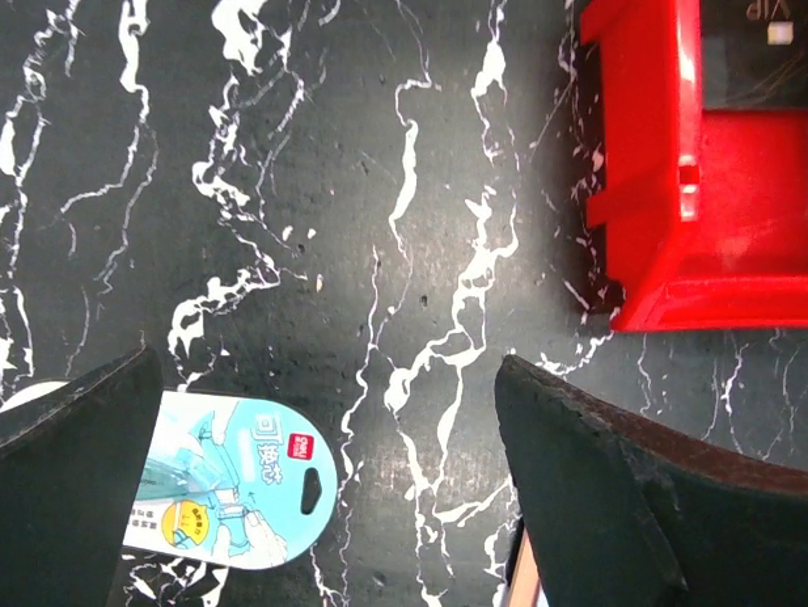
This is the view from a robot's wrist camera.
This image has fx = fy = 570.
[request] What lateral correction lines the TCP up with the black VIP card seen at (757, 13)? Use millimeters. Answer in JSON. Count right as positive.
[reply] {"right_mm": 203}
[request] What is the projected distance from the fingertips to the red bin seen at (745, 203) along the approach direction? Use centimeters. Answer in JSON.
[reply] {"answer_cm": 12.5}
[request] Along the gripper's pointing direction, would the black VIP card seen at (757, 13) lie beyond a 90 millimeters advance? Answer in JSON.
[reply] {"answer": true}
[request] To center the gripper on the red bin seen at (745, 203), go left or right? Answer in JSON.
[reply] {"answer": "right"}
